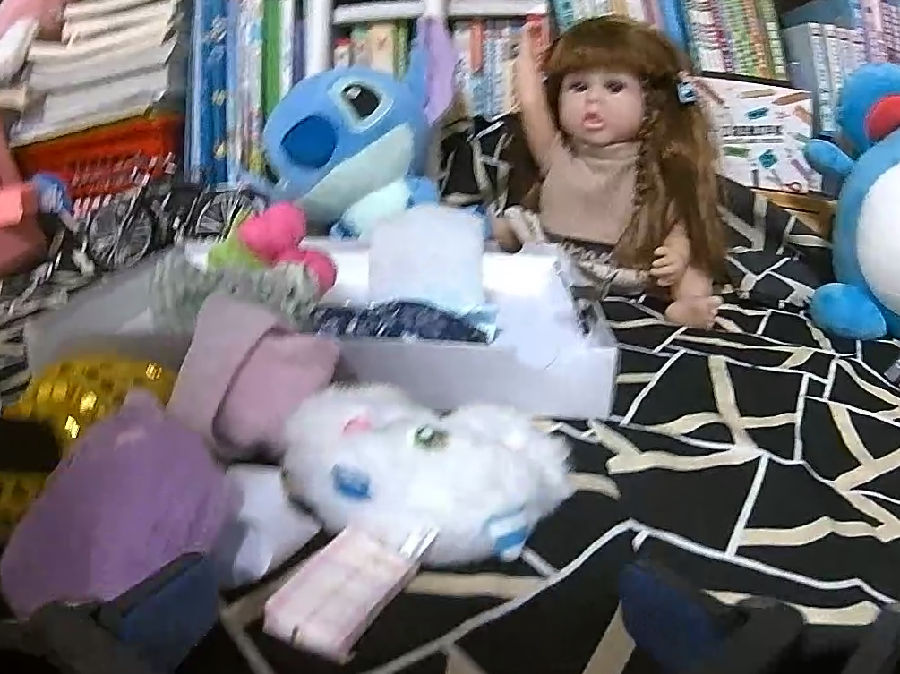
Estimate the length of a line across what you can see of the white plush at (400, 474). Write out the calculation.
Actual size ≈ 9.3 cm
Opposite edges: (285, 452), (558, 504)
Size in pixels = √((558 - 285)² + (504 - 452)²) = 278 px
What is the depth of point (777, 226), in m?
0.509
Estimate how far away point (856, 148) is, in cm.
44.2
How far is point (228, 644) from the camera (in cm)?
17.4
